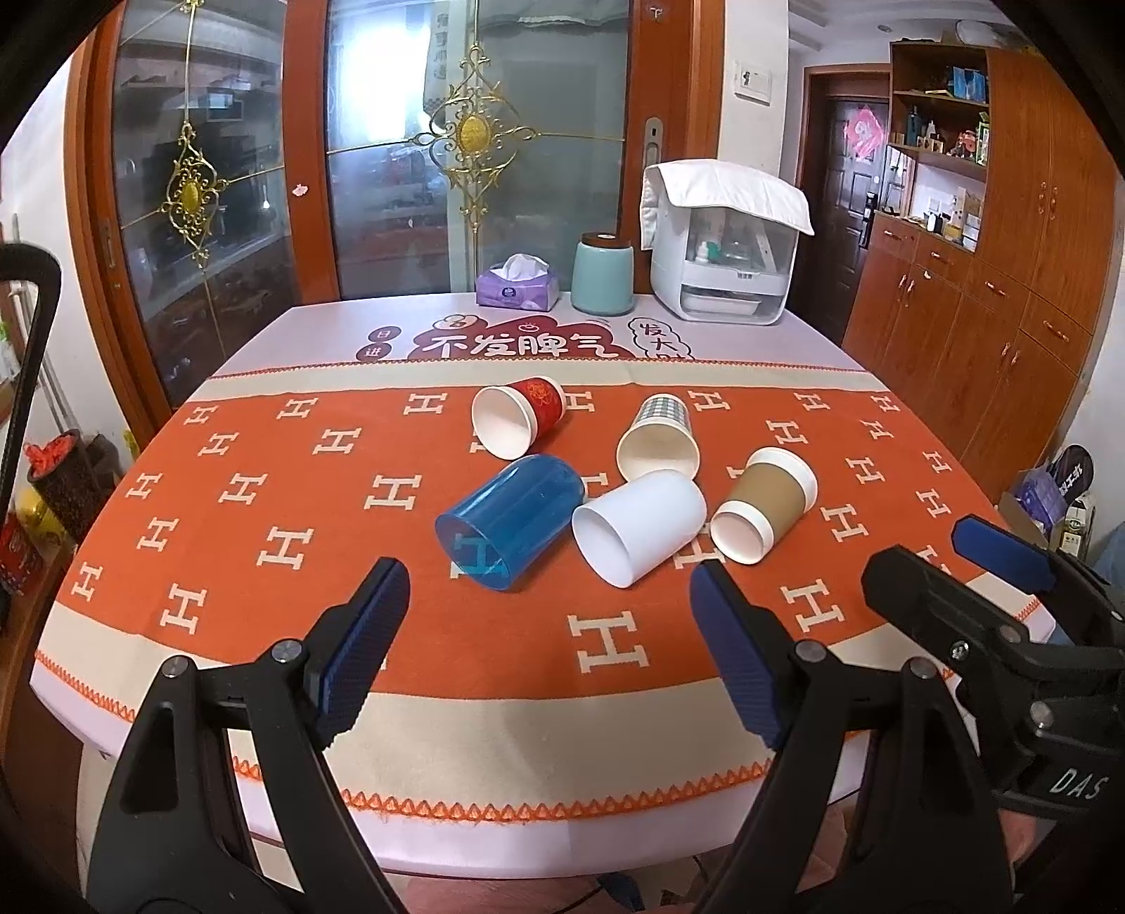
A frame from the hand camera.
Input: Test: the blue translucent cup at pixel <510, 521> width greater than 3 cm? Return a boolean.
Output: True
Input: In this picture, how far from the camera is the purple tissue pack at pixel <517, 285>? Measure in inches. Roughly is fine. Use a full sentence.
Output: The estimated depth of the purple tissue pack at pixel <517, 285> from the camera is 29 in.
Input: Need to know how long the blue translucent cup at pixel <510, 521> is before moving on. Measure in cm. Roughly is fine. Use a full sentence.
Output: The estimated length of the blue translucent cup at pixel <510, 521> is 12 cm.
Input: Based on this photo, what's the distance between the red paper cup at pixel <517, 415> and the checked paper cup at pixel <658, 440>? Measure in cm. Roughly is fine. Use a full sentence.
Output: The segment joining the red paper cup at pixel <517, 415> and the checked paper cup at pixel <658, 440> has a length of 13 cm.
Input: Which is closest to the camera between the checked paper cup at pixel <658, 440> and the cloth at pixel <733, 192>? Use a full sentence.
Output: Weighing the checked paper cup at pixel <658, 440> against the cloth at pixel <733, 192> for camera distance, the nearer is the checked paper cup.
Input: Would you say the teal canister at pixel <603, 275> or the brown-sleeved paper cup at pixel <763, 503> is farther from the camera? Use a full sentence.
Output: Between the teal canister at pixel <603, 275> and the brown-sleeved paper cup at pixel <763, 503>, the one lying at greater depth is the teal canister.
